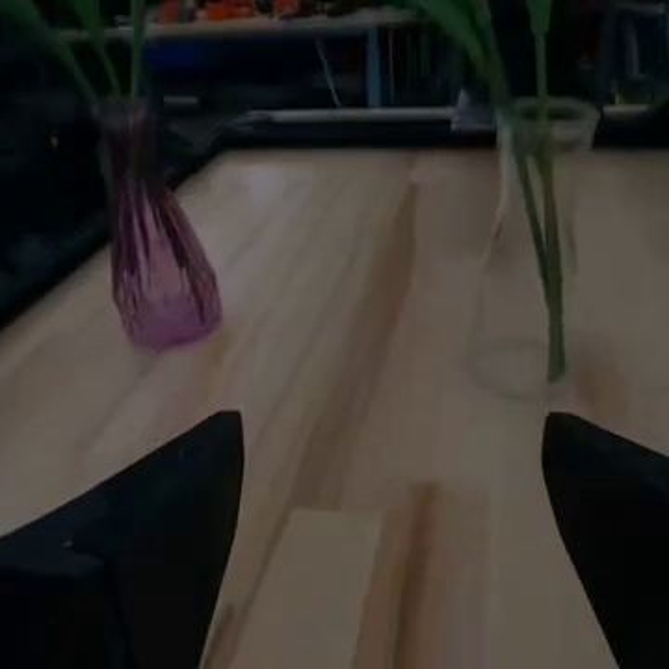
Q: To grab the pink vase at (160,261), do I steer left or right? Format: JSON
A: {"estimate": "left"}
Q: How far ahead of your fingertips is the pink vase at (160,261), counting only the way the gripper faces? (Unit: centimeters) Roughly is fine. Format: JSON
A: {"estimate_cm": 28}
